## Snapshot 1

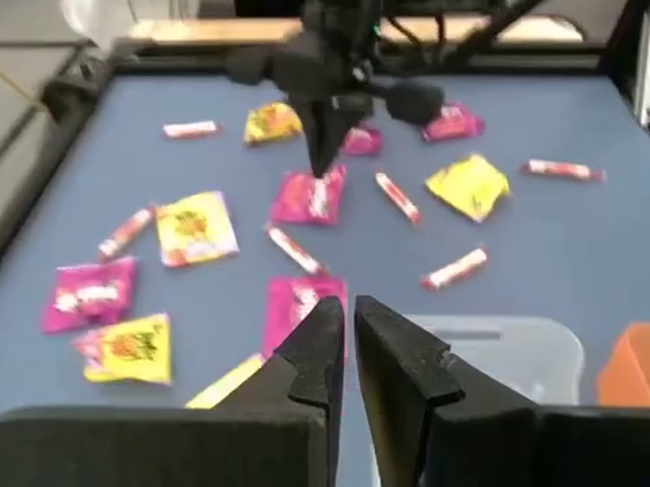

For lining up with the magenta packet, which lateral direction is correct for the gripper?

Left

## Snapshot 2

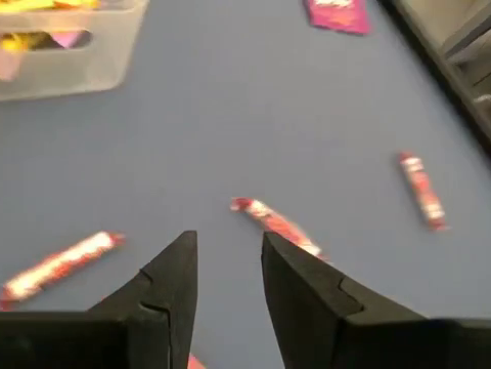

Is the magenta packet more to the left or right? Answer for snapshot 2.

Right

